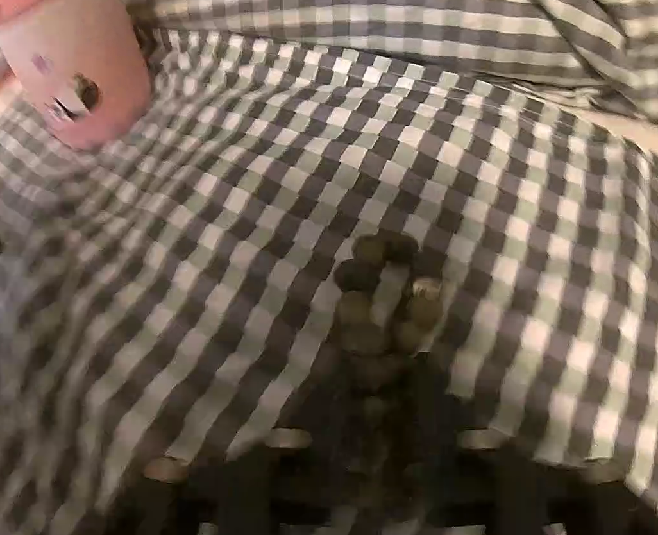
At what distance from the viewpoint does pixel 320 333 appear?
0.13 meters

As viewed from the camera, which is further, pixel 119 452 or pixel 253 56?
pixel 253 56

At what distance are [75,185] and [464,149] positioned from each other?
20.2cm

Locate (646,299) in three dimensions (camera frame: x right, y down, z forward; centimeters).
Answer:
(12.0, 1.3, 11.5)

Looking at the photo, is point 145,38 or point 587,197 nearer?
point 587,197

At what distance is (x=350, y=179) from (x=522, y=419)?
0.361 feet

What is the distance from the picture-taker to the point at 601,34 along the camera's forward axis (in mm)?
132

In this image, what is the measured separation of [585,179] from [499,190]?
1.68 inches

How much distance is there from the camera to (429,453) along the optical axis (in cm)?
7.4

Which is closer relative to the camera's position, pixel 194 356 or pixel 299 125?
pixel 194 356

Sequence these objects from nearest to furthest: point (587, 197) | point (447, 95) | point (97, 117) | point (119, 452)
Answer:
point (119, 452)
point (587, 197)
point (447, 95)
point (97, 117)

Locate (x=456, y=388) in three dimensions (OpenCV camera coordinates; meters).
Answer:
(0.040, 0.038, 0.116)

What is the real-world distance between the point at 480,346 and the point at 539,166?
86mm

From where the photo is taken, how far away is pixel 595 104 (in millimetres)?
166

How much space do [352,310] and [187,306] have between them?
6.2 cm

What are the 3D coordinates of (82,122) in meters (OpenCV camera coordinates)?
(-0.149, -0.083, 0.190)

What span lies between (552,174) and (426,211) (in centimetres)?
6.1

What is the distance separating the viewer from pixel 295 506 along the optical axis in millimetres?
68

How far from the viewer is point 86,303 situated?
0.14 m

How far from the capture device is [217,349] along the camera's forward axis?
0.13 metres

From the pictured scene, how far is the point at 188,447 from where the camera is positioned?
0.12 m

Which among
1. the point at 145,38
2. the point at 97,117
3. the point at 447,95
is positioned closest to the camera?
the point at 447,95

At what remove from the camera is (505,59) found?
0.541 feet
